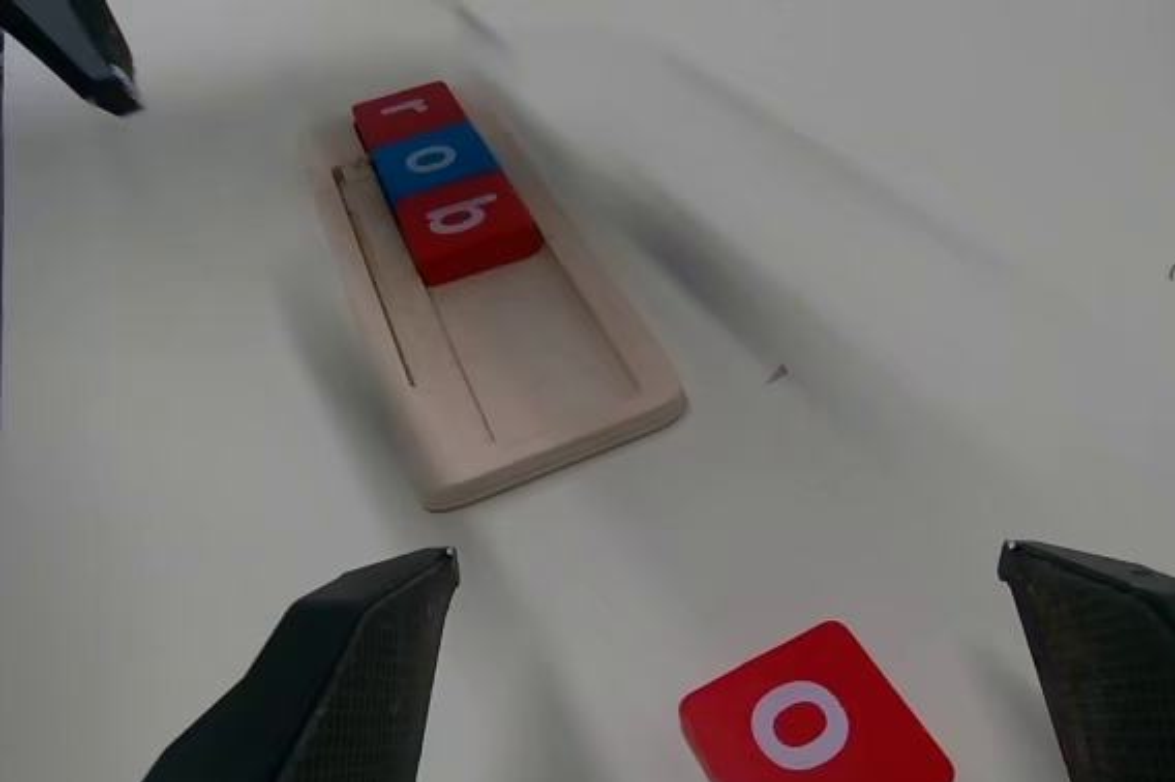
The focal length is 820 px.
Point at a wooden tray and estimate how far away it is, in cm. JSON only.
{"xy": [522, 367], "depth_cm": 18.0}
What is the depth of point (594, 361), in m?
0.180
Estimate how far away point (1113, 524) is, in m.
0.153
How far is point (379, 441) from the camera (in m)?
0.179
